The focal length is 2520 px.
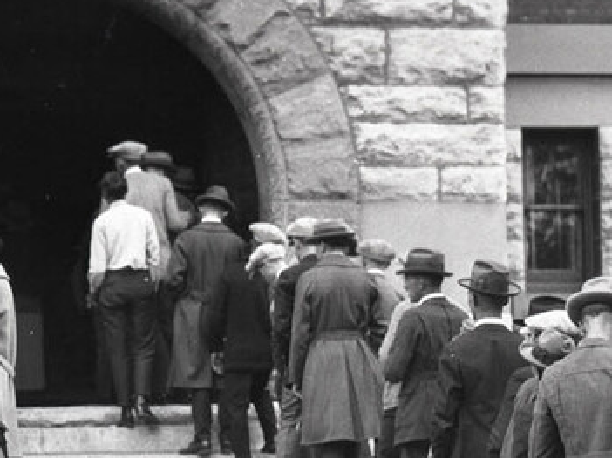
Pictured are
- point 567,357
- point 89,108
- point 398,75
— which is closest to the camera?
point 567,357

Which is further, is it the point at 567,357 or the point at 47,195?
the point at 47,195

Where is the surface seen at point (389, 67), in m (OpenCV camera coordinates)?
(0.57, -1.12, 17.47)

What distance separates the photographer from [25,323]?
1899 cm

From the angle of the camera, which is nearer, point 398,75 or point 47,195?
point 398,75

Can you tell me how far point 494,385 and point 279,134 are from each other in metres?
5.82

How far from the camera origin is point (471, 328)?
39.6 ft

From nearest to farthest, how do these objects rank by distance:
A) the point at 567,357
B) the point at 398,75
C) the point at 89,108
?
the point at 567,357, the point at 398,75, the point at 89,108

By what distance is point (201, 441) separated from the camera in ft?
53.2

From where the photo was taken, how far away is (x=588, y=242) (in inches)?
780

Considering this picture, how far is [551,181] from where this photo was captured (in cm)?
1991

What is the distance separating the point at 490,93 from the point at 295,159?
1.46 m

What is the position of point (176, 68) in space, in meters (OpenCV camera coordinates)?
(-1.09, -1.36, 21.34)

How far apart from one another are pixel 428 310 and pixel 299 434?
1854mm

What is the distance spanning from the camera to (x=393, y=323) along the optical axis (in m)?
14.1

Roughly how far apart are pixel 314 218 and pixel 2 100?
21.3 feet

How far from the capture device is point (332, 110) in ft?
57.1

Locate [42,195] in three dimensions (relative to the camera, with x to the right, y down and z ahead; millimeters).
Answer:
(-2405, -305, 22921)

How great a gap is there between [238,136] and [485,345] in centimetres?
818

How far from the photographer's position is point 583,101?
19.7 m

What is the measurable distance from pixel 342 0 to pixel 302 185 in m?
1.32

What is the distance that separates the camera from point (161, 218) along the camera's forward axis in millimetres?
17093
